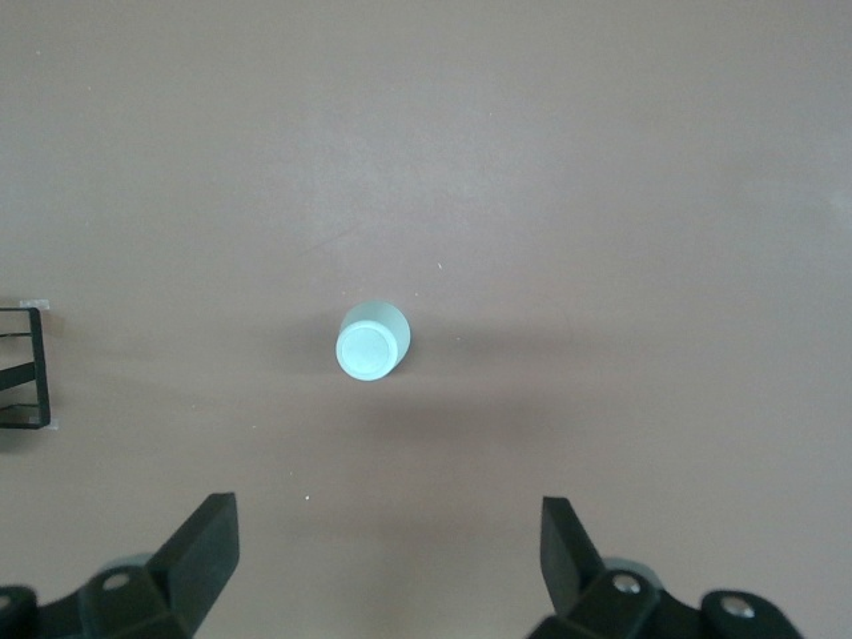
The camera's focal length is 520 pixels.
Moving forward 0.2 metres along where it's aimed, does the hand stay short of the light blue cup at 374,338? yep
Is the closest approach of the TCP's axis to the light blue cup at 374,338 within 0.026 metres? nope
